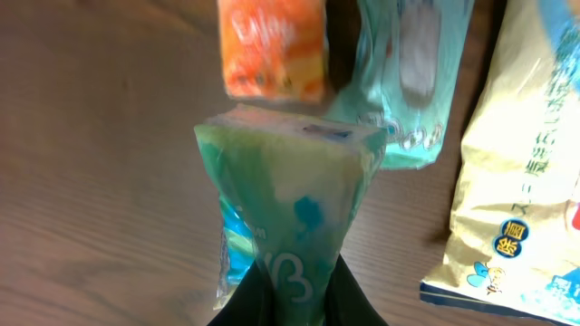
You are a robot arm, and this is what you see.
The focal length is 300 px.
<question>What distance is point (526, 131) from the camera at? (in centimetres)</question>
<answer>14 centimetres, roughly.</answer>
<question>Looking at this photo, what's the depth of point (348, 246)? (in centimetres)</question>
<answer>Approximately 21 centimetres.</answer>
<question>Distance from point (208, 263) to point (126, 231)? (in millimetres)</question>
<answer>I'd say 68 millimetres.</answer>
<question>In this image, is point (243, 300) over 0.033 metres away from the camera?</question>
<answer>yes</answer>
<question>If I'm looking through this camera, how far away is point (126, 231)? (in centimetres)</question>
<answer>I'd estimate 22 centimetres.</answer>
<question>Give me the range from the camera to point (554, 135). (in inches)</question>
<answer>Point (554, 135) sits about 5 inches away.</answer>
